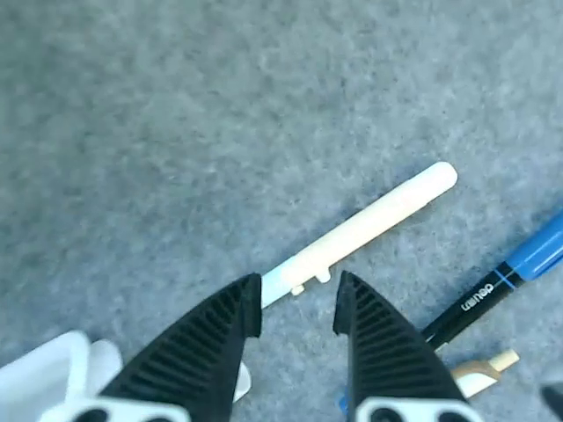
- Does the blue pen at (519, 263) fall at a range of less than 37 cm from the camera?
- yes
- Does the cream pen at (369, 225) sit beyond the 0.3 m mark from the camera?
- no
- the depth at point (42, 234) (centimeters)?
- It's about 18.8 cm away.
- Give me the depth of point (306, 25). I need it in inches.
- Its depth is about 5.9 in.
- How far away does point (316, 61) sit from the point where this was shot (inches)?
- That's 6.1 in.
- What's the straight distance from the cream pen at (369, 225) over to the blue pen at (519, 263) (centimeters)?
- They're about 6.0 cm apart.
